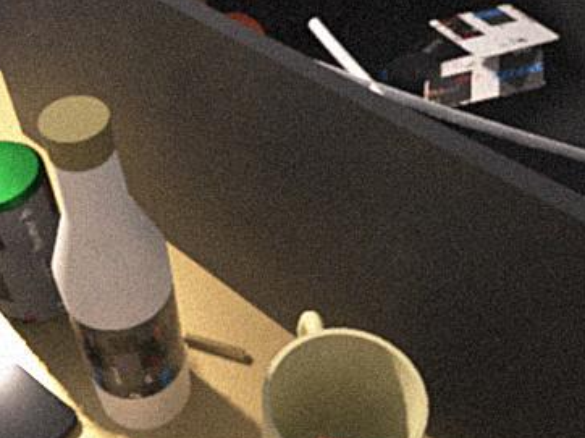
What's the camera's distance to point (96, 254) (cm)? 33.8 centimetres
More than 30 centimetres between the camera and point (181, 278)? yep
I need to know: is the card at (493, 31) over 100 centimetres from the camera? nope
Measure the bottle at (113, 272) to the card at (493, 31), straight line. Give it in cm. 36.0 centimetres
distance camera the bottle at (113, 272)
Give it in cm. 34.4 centimetres
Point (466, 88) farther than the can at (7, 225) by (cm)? 14.2 centimetres
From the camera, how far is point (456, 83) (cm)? 57.6 centimetres
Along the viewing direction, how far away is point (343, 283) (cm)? 42.2 centimetres
